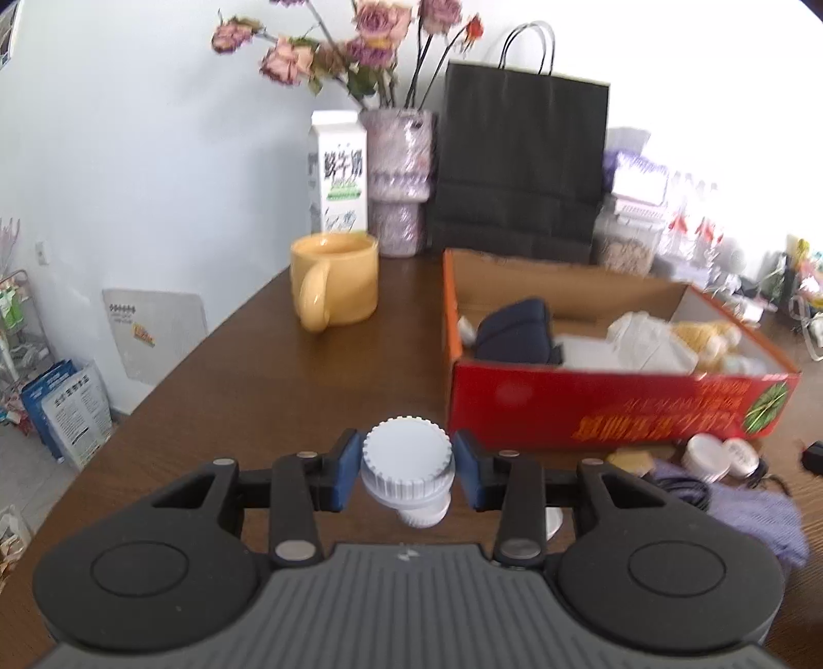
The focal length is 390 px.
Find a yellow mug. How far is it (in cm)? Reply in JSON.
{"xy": [333, 265], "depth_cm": 36.7}
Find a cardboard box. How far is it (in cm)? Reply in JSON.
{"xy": [527, 407], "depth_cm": 22.8}
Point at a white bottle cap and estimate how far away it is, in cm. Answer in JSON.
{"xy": [407, 470], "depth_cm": 12.4}
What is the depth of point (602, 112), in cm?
44.3
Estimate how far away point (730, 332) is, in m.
0.280
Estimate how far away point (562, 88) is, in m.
0.450
